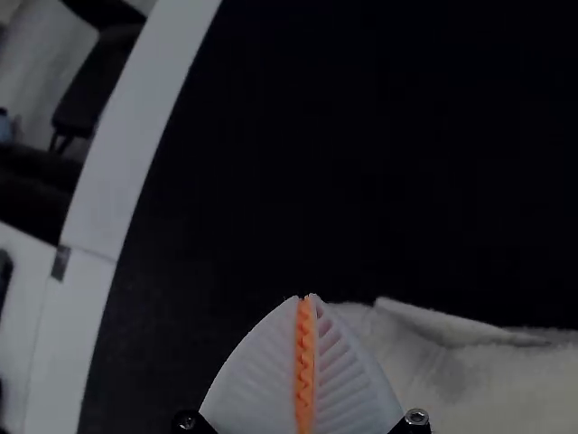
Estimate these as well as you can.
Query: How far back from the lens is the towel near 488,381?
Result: It's 216 mm away.
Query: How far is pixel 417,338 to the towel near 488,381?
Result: I'd say 50 mm.
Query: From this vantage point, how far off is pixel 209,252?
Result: Its depth is about 400 mm.
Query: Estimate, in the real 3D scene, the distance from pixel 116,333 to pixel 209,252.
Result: It's about 143 mm.
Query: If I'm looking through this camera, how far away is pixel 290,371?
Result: The camera is 98 mm from pixel 290,371.
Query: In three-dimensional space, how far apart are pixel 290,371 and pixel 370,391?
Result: Just about 17 mm.
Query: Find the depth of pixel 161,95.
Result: I'd say 547 mm.
